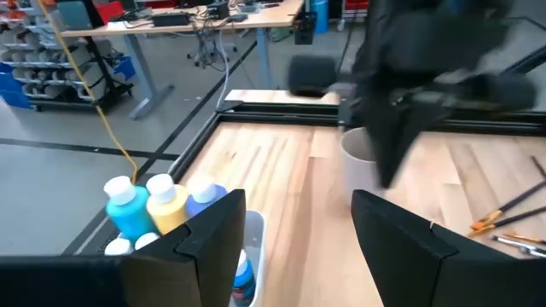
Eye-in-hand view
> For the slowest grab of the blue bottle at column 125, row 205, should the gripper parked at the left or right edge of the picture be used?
right
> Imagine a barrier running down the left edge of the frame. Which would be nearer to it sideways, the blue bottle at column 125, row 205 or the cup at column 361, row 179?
the blue bottle
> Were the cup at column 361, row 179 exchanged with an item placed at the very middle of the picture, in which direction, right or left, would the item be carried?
right
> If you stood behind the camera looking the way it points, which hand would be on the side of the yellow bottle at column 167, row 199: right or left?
left
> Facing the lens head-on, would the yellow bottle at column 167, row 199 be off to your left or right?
right
